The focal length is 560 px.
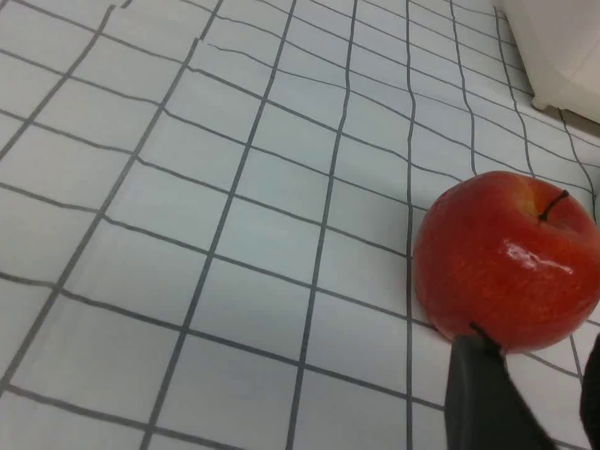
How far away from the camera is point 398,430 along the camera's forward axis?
0.211 meters

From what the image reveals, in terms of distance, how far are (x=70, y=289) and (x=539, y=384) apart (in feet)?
0.663

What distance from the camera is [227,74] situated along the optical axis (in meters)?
0.327

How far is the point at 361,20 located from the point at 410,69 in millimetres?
61

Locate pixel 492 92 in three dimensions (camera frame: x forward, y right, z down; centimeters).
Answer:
(44.4, 15.3, -10.5)

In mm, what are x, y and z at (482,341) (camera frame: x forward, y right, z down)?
(108, 35, 23)

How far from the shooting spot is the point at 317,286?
244 millimetres

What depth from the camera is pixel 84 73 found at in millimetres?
283

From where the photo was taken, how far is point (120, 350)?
0.638 ft

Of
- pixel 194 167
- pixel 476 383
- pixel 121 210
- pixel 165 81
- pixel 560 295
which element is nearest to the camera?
pixel 476 383

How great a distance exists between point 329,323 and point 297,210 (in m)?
0.063

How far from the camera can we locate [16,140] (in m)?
0.240

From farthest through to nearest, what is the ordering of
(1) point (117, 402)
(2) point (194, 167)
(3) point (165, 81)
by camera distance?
(3) point (165, 81) → (2) point (194, 167) → (1) point (117, 402)

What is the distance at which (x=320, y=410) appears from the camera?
206mm

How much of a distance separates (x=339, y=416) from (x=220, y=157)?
0.137 meters

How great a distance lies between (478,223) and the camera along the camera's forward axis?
0.696 ft

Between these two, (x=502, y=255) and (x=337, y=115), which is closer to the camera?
(x=502, y=255)

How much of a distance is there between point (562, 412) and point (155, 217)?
0.645 feet

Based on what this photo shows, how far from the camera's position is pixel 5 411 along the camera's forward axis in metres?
0.170

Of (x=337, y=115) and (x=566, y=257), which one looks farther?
(x=337, y=115)

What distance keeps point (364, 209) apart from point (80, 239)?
0.138 m

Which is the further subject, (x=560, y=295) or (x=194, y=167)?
(x=194, y=167)

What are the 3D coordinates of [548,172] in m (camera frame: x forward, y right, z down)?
(0.389, 0.173, -0.036)
